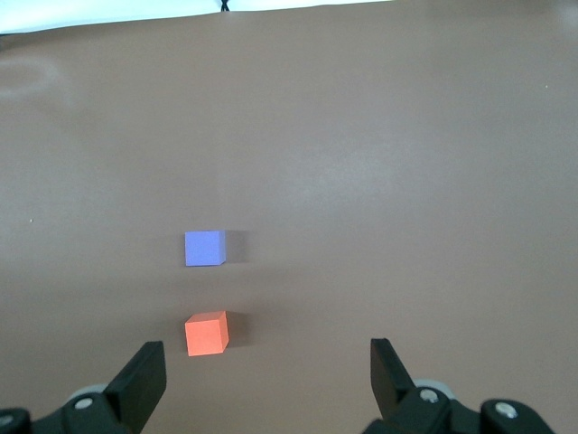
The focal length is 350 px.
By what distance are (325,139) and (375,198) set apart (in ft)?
0.48

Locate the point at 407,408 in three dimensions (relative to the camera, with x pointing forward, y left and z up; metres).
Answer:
(0.100, -0.034, -0.055)

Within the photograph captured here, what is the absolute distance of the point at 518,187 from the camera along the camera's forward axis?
663 millimetres

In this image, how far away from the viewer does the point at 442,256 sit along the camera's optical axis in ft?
2.19

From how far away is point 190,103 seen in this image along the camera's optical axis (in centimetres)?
66.8

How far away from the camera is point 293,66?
0.66m

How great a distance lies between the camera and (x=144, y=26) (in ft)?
2.19

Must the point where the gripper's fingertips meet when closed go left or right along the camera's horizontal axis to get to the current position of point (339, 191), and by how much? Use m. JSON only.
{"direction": "right", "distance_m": 0.102}

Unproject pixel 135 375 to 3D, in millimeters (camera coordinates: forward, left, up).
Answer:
(120, 54, -55)

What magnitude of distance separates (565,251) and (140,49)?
906mm

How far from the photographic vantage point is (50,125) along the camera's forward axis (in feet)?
2.21

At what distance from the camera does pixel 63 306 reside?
680 mm

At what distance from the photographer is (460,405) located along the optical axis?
0.10 m

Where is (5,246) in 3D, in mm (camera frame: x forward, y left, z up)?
(678, 559, -55)

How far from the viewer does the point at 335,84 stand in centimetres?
66.4

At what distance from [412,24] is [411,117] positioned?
17.5 cm

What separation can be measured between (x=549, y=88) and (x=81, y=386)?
1.07m

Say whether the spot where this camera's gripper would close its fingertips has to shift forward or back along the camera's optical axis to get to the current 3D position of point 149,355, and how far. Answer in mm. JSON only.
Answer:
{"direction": "back", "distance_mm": 29}

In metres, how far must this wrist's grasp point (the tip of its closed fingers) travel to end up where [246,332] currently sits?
0.54

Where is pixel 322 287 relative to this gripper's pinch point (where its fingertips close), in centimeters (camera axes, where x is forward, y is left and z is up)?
(50.9, -7.1, -7.4)

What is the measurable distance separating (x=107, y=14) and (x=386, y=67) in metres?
0.54

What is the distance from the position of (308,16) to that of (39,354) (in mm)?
841
